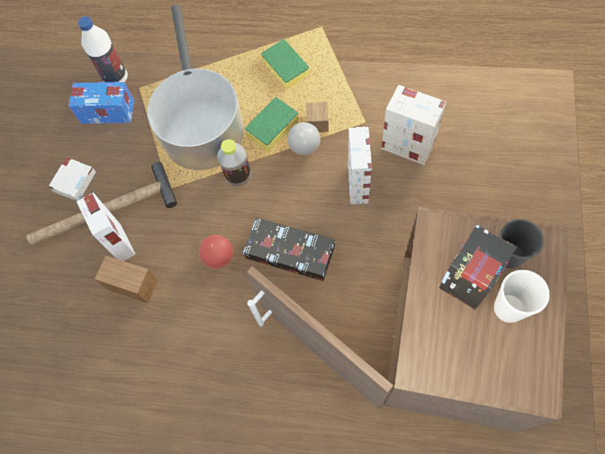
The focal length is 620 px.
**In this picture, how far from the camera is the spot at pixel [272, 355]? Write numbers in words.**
one hundred twenty-four centimetres

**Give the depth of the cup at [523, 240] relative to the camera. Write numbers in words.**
one hundred one centimetres

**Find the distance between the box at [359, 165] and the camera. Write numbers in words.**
one hundred twenty-one centimetres

